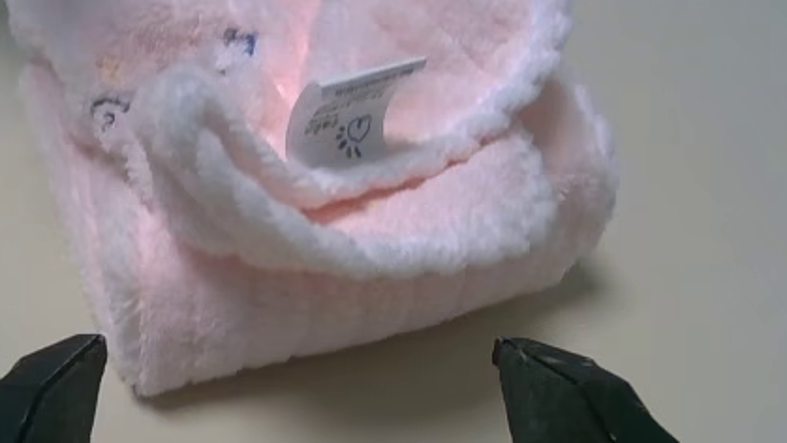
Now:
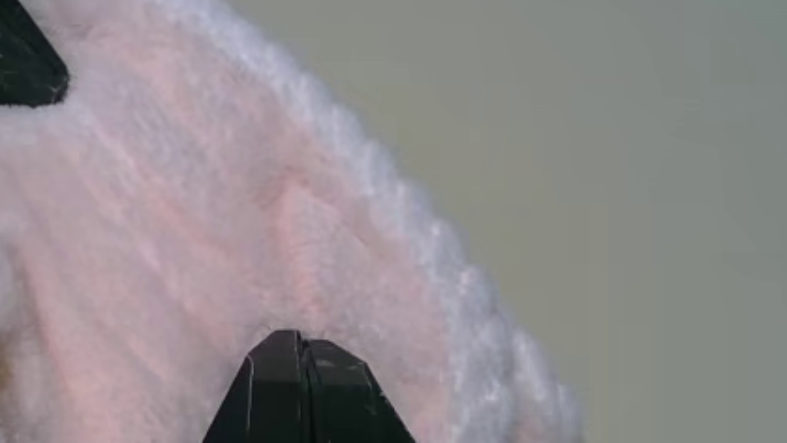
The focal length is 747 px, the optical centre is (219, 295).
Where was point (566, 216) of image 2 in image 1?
[667, 180]
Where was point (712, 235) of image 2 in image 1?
out of view
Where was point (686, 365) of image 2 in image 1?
[734, 277]
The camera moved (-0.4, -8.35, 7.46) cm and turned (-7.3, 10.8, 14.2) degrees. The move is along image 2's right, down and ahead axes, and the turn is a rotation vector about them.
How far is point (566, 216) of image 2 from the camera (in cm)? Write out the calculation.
In image 1: (667, 180)
Lens distortion: small
With the camera's turn undone = (667, 180) rotated by (7.3, -10.8, -14.2) degrees = (456, 9)
Shift in y = 9 − 216 = -207 px
Pixels from centre = 9 − 295 = -286 px
Depth = (focal length × move down − pixels from centre × move ahead) ÷ shift = (747 × (-8.35) − (-286) × 7.46) ÷ (-207) = (-6237.45 − (-2133.56)) ÷ (-207) = -4103.89 ÷ (-207) = 19.8 cm
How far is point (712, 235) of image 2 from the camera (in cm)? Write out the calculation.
In image 1: out of view, so can't triangulate
Depth ≈ 19.5 cm
